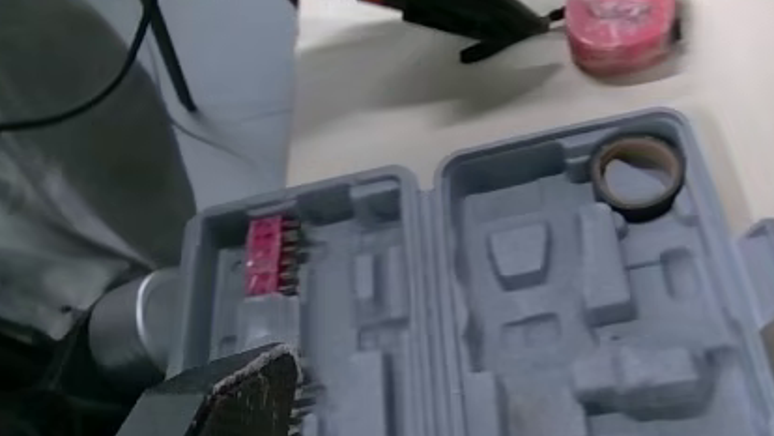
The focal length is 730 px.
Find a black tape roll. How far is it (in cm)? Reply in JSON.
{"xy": [636, 150], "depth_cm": 34.0}
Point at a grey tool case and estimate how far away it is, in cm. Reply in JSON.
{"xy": [544, 390], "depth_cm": 29.6}
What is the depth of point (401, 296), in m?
0.330
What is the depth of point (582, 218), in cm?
32.2
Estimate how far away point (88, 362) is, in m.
0.433
